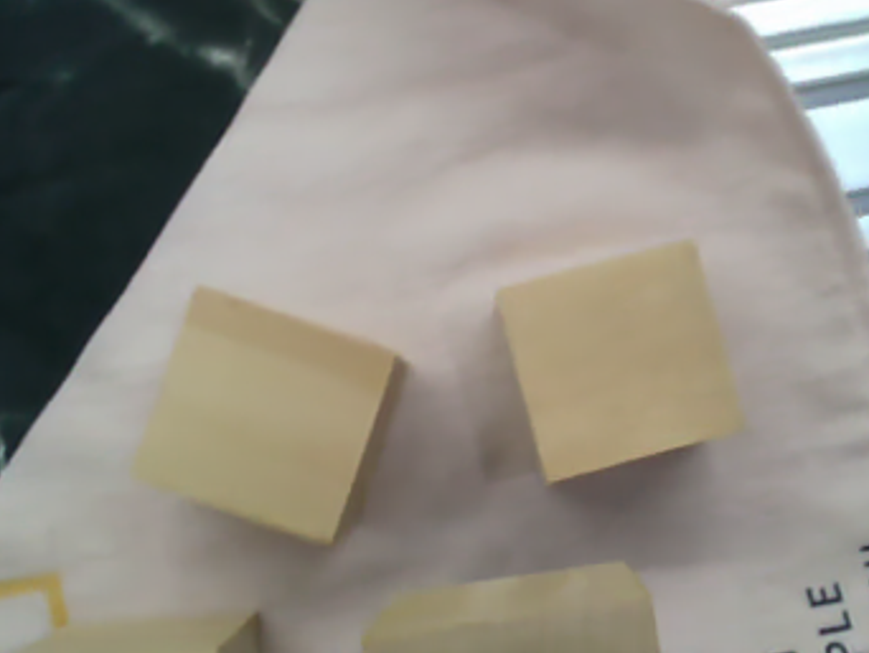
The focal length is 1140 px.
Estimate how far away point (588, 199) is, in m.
0.389
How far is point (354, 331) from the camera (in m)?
0.383
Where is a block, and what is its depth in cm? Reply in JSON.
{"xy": [621, 367], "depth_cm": 33.0}
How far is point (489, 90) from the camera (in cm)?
39.0
